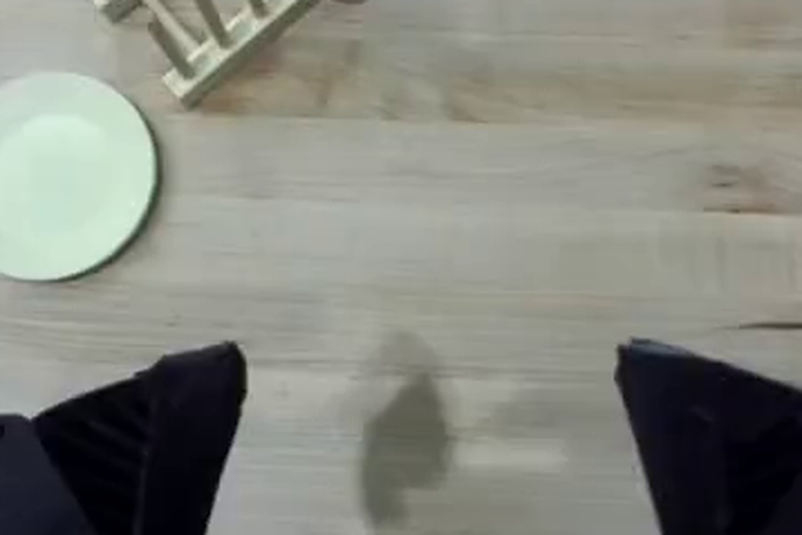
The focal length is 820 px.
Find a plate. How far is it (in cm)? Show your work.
Pixel: (50, 160)
Opposite edges: (49, 74), (49, 278)
Apparent size = 278 - 74 = 204 px
Physical size ~ 11.4 cm
Depth = focal length * physical size / apparent size = 820 * 11.4 / 204 = 45.8 cm
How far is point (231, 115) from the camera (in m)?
0.444
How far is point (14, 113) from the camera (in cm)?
44.5
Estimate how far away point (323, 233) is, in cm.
43.1
